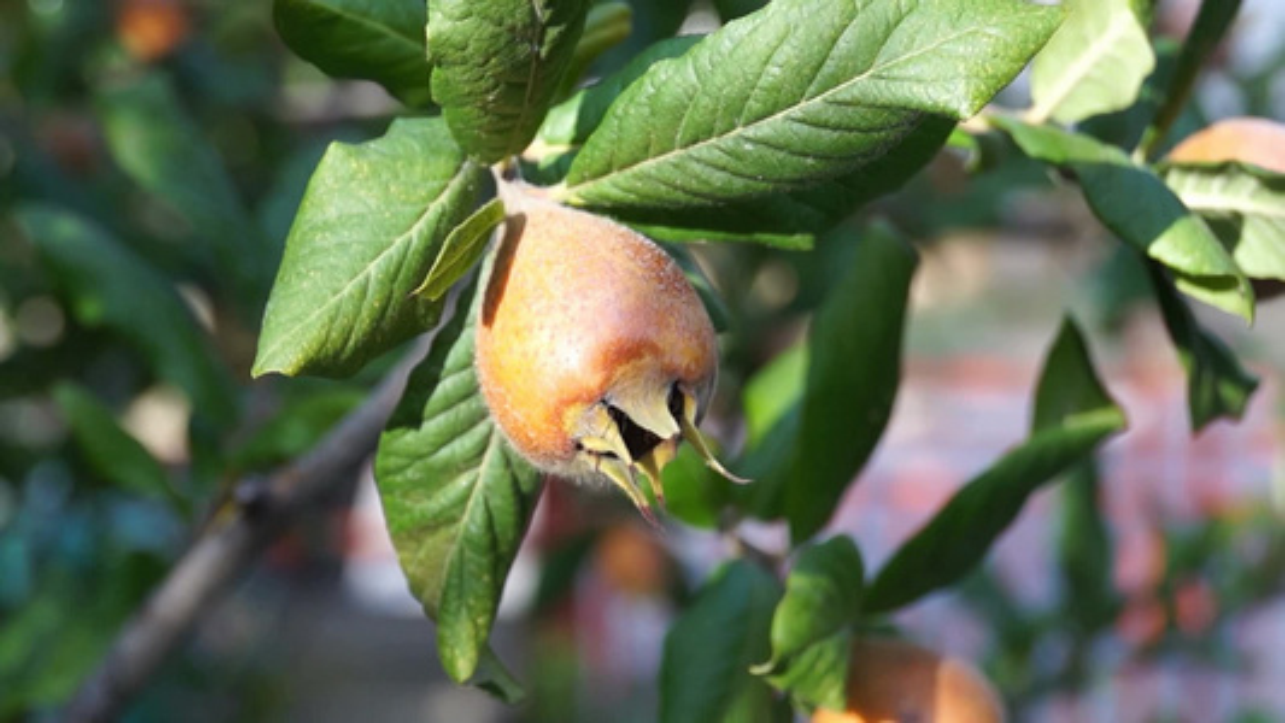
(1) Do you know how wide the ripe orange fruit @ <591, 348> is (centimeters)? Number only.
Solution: 3.3
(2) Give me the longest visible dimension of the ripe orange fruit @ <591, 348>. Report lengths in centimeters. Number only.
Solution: 4.9
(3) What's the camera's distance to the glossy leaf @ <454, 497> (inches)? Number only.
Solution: 13.1
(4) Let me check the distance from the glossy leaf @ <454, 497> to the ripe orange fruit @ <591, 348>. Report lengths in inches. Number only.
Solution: 2.0
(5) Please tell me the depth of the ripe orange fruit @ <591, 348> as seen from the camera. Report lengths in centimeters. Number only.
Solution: 29.4
